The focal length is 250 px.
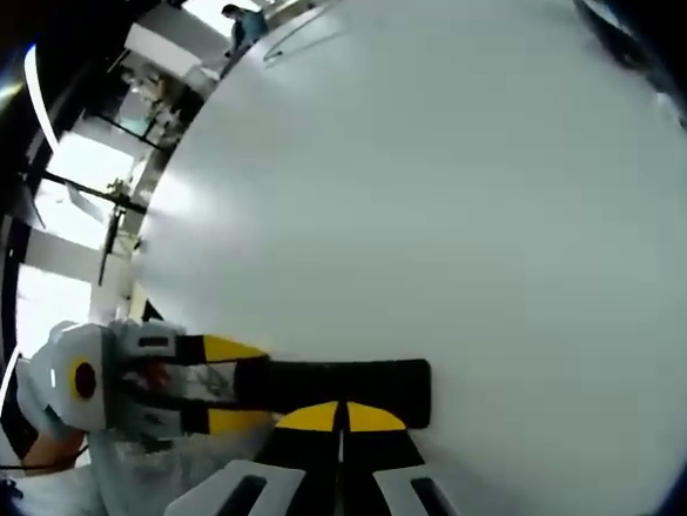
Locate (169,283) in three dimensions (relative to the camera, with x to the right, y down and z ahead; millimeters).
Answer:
(-287, 36, 338)

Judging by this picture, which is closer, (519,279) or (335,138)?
(519,279)

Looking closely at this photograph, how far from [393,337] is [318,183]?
0.14m

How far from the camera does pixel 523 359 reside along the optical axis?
9.8 cm

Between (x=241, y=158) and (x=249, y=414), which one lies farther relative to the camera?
(x=241, y=158)

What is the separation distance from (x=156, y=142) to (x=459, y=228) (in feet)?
7.72

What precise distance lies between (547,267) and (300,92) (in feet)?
1.17

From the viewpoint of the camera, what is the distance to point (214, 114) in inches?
21.03

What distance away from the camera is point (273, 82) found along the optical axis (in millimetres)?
377

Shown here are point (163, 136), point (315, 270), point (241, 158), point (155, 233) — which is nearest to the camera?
point (315, 270)

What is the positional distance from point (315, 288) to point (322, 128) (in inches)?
6.67

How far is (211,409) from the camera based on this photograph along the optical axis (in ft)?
0.36

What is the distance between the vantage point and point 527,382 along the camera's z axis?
0.300ft

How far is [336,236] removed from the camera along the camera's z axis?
0.18 m

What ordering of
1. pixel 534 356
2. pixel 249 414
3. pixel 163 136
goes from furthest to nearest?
1. pixel 163 136
2. pixel 249 414
3. pixel 534 356

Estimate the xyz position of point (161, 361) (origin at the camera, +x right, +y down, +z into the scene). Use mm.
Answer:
(-114, 61, 114)

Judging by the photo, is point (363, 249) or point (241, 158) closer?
point (363, 249)

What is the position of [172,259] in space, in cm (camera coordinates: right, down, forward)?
(-29.7, -0.5, 35.8)

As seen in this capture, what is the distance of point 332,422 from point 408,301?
8.5 centimetres

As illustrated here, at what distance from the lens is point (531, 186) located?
11.9cm

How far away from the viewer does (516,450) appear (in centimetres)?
7.9

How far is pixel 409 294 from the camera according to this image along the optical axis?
0.14 meters

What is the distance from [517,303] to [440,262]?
0.05 metres
